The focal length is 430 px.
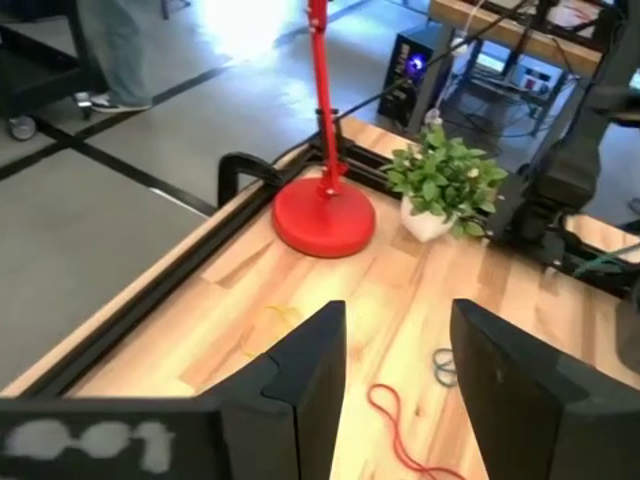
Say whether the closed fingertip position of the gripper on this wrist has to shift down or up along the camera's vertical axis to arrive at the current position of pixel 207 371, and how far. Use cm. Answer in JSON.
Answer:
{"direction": "down", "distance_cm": 11.3}

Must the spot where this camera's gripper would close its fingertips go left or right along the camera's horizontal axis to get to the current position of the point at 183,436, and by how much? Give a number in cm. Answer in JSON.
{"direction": "left", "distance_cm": 3.2}

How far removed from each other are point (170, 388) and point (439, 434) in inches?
10.70

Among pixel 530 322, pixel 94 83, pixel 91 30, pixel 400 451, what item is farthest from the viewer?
pixel 94 83

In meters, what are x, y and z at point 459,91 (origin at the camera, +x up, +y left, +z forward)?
(1.020, -0.959, 2.882)

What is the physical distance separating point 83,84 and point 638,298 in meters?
2.344

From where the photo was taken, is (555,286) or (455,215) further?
(555,286)

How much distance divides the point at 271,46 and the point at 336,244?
306.0 cm

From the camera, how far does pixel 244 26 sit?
3.439 meters

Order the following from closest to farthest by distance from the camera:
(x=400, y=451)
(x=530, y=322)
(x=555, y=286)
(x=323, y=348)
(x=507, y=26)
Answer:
(x=323, y=348) → (x=400, y=451) → (x=530, y=322) → (x=555, y=286) → (x=507, y=26)

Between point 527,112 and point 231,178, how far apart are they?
280.4 centimetres

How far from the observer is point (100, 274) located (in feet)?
5.208

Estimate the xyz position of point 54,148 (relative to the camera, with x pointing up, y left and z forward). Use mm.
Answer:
(406, 1174, 2040)

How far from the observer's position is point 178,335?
0.474m

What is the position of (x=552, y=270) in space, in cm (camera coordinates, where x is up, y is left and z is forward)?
(-4.5, -35.2, 61.8)

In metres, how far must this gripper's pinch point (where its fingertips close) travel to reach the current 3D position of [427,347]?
0.423

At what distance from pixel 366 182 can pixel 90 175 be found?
1.630 metres

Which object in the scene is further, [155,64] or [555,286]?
[155,64]

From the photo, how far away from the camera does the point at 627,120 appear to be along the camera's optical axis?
1.124 ft

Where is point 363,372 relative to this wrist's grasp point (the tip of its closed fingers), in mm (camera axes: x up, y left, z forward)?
(-125, -27, 361)

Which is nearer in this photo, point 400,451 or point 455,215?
point 400,451

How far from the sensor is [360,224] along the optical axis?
60.4cm

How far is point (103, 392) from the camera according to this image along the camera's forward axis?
42.1 centimetres

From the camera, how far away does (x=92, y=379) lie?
42.9 cm

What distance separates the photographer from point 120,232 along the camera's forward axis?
1741 mm

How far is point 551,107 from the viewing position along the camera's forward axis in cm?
279.2

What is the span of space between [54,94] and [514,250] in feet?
7.020
